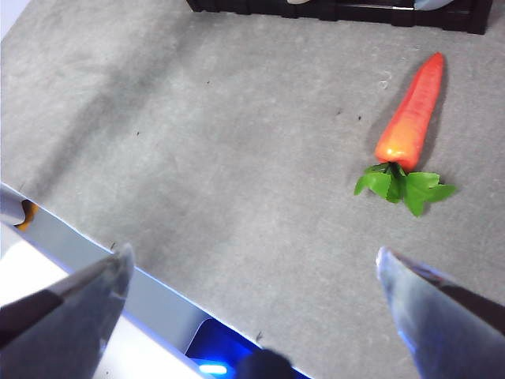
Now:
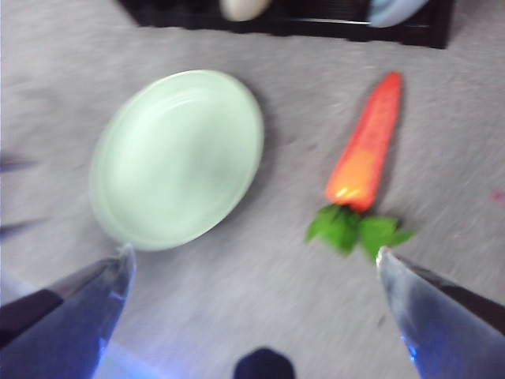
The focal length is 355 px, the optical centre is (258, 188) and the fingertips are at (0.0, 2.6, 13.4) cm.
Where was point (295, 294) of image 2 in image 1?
[341, 242]
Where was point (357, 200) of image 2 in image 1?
[404, 160]
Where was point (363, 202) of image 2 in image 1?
[409, 162]
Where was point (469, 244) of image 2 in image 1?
out of view
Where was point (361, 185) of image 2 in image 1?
[407, 148]
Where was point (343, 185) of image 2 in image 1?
[391, 147]
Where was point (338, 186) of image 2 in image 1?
[387, 148]
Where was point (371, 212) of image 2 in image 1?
[416, 171]
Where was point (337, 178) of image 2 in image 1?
[385, 140]
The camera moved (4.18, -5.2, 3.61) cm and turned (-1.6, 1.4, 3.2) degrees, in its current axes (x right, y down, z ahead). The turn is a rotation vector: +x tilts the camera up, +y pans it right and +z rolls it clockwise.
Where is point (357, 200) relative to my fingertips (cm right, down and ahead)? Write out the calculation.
Same point in image 1: (404, 160)
Lens distortion: small
With the camera's turn undone = (404, 160) rotated by (1.6, -1.4, -3.2) degrees = (392, 143)
Disparity in y = 143 - 200 = -57 px
Pixels from centre = 143 - 188 = -45 px
Depth = (focal length * move down - pixels from centre * move ahead) / disparity = (355 * (-5.2) - (-45) * 3.61) / (-57) = (-1846 - (-162.45)) / (-57) = -1683.55 / (-57) = 29.5 cm
Right of the camera = (x - centre x) * depth / focal length = (357 - 258) * 29.5 / 355 = 8.2 cm
Down from the camera = (y - centre y) * depth / focal length = (200 - 188) * 29.5 / 355 = 1.0 cm
From the fingertips = (right, down, depth) - fingertips = (8.2, 1.0, 29.5) - (0.0, 2.6, 13.4) = (8.2, -1.6, 16.1) cm
Between the fingers? no
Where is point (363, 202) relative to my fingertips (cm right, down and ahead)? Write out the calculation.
Same point in image 1: (409, 162)
Lens distortion: small
With the camera's turn undone = (409, 162) rotated by (1.6, -1.4, -3.2) degrees = (397, 144)
Disparity in y = 144 - 202 = -58 px
Pixels from centre = 144 - 188 = -44 px
Depth = (focal length * move down - pixels from centre * move ahead) / disparity = (355 * (-5.2) - (-44) * 3.61) / (-58) = (-1846 - (-158.84)) / (-58) = -1687.16 / (-58) = 29.1 cm
Right of the camera = (x - centre x) * depth / focal length = (363 - 258) * 29.1 / 355 = 8.6 cm
Down from the camera = (y - centre y) * depth / focal length = (202 - 188) * 29.1 / 355 = 1.1 cm
From the fingertips = (right, down, depth) - fingertips = (8.6, 1.1, 29.1) - (0.0, 2.6, 13.4) = (8.6, -1.5, 15.7) cm
Between the fingers? no
